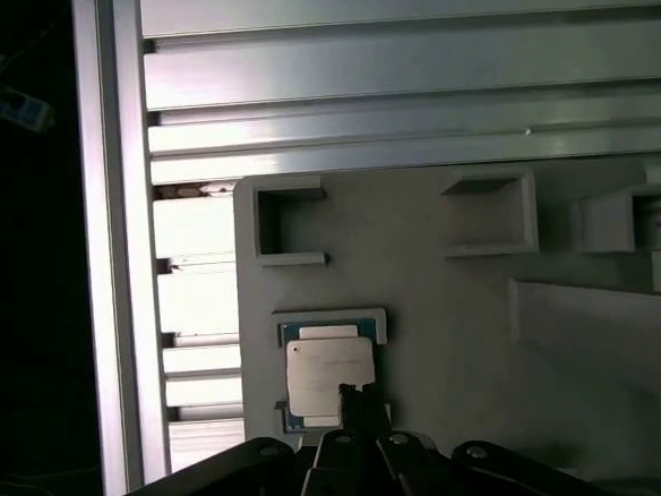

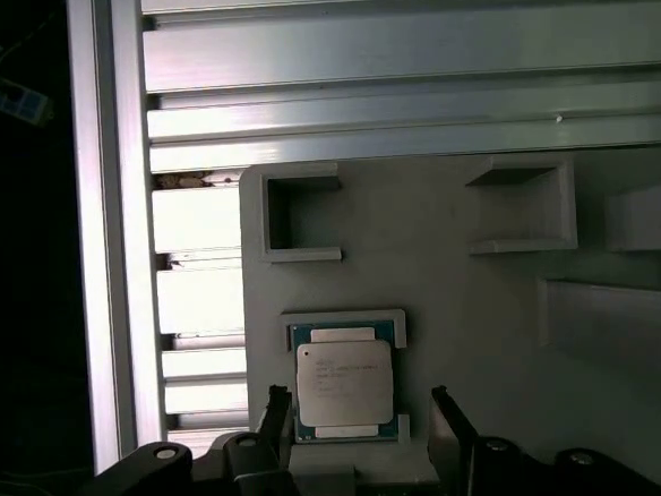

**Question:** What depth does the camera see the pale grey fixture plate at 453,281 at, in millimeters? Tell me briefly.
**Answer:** Depth: 213 millimeters.

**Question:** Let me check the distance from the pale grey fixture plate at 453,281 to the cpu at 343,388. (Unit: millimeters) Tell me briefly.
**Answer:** Estimated: 72 millimeters.

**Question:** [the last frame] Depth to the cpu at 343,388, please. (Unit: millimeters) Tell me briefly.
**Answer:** Approximately 198 millimeters.

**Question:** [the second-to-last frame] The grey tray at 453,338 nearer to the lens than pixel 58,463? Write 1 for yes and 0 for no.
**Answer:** 1

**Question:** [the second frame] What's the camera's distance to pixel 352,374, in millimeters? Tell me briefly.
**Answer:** Estimated at 198 millimeters.

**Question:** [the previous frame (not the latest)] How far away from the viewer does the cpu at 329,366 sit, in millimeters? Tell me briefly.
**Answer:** Somewhere near 217 millimeters.

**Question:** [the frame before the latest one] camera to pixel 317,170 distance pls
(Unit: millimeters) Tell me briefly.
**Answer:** I'd estimate 240 millimeters.

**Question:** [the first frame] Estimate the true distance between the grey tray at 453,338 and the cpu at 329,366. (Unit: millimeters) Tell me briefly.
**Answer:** They're about 66 millimeters apart.

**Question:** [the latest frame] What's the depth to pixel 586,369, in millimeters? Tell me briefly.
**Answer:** It's 211 millimeters away.

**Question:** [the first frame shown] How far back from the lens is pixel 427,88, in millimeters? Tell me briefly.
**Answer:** It's 240 millimeters away.

